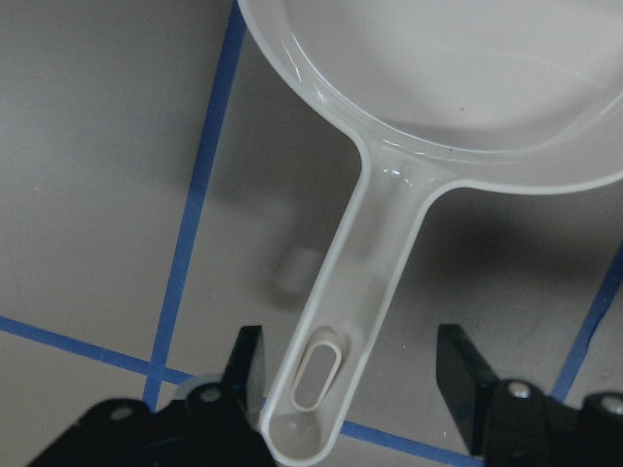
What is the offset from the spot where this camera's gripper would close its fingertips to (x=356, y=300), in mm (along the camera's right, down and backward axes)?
(4, -11, -28)

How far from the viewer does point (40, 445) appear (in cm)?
29.9

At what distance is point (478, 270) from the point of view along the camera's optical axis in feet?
0.843

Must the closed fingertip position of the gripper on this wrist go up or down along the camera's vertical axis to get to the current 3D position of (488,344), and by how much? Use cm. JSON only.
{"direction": "down", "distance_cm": 2.7}

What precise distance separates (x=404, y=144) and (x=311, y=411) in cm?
13.7

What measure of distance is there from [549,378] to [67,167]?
305mm

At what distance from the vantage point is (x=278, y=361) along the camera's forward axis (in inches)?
10.86

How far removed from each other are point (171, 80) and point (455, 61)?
0.148m

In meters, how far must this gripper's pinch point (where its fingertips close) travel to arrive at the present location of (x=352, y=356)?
0.028

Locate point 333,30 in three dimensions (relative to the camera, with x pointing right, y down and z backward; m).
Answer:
(0.007, -0.101, -0.228)

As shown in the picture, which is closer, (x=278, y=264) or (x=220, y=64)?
(x=220, y=64)

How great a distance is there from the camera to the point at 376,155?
7.87 inches

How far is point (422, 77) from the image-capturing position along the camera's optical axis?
0.761 ft

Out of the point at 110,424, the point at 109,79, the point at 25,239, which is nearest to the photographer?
the point at 110,424

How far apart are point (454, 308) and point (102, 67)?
23.6cm

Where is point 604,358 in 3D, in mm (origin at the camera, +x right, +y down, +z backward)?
(166, 74, -264)

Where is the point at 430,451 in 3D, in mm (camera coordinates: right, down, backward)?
(70, 137, -284)

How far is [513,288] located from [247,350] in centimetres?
18.2

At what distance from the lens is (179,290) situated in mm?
269

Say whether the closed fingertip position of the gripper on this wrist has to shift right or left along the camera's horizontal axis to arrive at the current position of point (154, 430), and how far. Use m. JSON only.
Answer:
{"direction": "left", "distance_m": 0.048}

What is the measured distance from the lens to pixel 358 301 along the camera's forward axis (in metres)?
0.187

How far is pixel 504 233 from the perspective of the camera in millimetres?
251

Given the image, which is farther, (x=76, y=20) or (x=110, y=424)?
(x=76, y=20)

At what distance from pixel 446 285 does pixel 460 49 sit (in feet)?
0.415

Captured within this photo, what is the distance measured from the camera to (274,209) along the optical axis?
0.839 ft

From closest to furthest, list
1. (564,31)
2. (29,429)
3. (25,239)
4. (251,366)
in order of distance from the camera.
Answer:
(251,366), (564,31), (25,239), (29,429)
